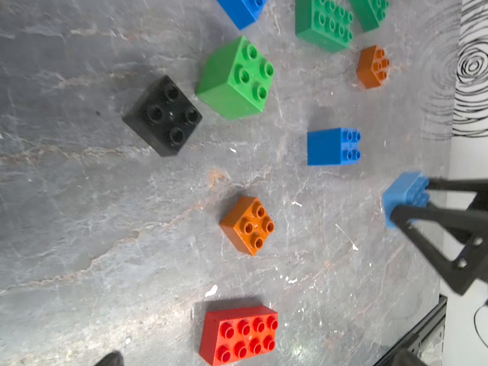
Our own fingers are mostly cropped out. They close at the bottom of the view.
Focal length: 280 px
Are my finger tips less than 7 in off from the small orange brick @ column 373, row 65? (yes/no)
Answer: No.
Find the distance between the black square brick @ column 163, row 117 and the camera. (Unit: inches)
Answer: The picture puts the black square brick @ column 163, row 117 at a depth of 6.1 in.
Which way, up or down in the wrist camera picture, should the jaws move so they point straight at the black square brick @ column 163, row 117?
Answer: To aim directly at the black square brick @ column 163, row 117, the end effector must shift, in its own camera frame, up.
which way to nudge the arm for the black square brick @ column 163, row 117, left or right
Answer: To reach the black square brick @ column 163, row 117, the hand has to go left.
